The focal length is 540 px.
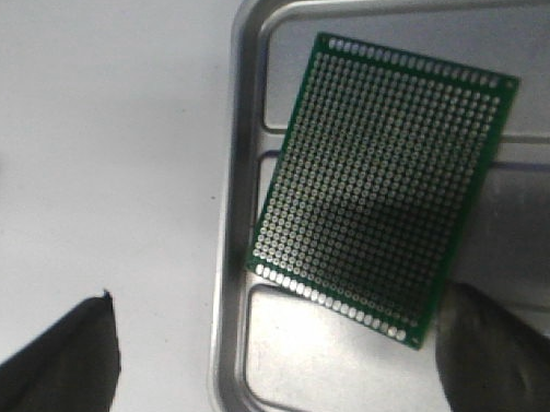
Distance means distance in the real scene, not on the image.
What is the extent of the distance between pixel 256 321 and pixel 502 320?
0.10 meters

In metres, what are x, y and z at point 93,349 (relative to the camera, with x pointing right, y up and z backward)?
(-0.034, -0.027, -0.102)

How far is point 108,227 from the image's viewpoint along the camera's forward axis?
209 mm

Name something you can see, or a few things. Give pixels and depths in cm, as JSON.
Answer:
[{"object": "green circuit board", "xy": [385, 186], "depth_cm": 16.1}, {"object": "grey metal tray", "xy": [237, 262], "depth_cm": 18.1}]

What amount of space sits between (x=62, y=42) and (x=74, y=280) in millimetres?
97

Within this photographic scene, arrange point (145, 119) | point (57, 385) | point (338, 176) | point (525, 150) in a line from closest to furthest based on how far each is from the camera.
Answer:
point (57, 385) < point (525, 150) < point (338, 176) < point (145, 119)

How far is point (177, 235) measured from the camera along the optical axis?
0.20 metres

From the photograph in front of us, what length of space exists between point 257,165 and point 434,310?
0.232 ft

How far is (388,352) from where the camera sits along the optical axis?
0.16 metres

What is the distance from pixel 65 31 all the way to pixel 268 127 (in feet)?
0.34

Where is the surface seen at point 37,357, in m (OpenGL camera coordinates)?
(-0.038, -0.024, -0.088)

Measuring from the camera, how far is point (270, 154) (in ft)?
0.58

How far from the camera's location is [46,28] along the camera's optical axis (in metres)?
0.22

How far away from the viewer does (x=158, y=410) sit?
20.1 cm

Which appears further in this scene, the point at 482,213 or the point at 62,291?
the point at 62,291

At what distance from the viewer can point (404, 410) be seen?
162mm

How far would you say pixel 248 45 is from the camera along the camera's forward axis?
0.577 ft

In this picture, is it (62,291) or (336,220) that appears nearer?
(336,220)
